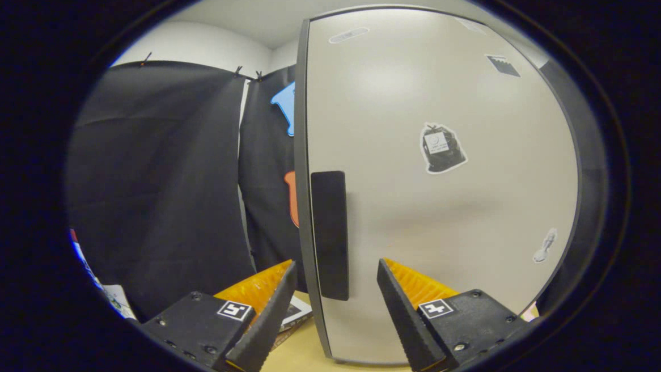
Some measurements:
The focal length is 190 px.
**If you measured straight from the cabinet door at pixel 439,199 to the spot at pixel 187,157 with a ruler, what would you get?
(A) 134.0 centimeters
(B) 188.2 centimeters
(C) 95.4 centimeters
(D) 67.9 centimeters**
C

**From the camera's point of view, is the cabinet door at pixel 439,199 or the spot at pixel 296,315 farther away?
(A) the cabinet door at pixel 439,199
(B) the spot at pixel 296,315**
B

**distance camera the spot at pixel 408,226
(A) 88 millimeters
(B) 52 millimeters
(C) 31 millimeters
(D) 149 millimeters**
D

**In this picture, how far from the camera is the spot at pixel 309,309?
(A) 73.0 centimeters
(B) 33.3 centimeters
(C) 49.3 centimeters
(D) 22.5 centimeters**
C

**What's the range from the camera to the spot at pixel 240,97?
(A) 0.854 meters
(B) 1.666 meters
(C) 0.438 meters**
A

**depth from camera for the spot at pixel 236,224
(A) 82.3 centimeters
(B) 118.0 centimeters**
A

